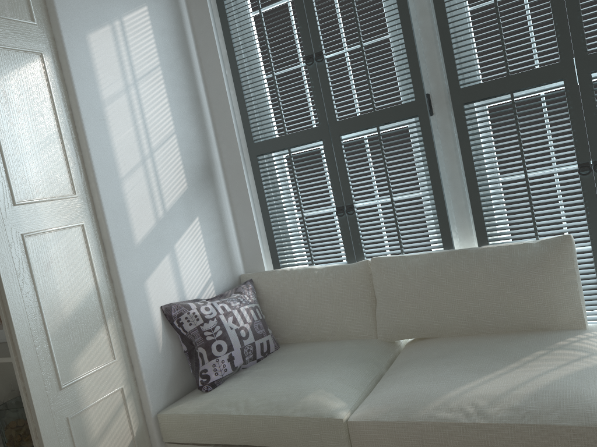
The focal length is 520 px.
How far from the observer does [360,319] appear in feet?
7.18

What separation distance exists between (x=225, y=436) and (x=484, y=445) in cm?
88

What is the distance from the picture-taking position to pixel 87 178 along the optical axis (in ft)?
6.15

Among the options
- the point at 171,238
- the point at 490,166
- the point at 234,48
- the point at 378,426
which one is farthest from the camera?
the point at 234,48

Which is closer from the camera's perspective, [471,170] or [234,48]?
[471,170]

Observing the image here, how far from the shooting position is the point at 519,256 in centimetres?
191

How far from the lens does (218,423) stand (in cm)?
181

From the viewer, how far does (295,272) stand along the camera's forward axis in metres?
2.38

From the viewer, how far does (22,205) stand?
1642mm

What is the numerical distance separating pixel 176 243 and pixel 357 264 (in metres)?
0.78

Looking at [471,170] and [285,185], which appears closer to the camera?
[471,170]

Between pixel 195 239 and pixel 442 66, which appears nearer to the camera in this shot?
pixel 442 66

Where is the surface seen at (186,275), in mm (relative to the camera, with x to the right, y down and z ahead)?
(-480, 223, 2211)

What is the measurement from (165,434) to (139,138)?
1151 mm

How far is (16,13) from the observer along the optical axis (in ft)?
5.67

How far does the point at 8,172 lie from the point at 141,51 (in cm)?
83

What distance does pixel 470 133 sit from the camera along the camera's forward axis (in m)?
2.01

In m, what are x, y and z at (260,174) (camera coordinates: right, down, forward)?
(-0.18, -0.23, 2.45)

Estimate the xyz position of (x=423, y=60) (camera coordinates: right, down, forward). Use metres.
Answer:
(0.51, -0.66, 2.09)

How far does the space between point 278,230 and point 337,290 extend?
0.46m

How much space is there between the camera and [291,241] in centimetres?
243

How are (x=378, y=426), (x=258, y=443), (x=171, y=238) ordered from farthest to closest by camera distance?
(x=171, y=238) > (x=258, y=443) > (x=378, y=426)

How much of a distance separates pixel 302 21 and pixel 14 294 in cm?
155
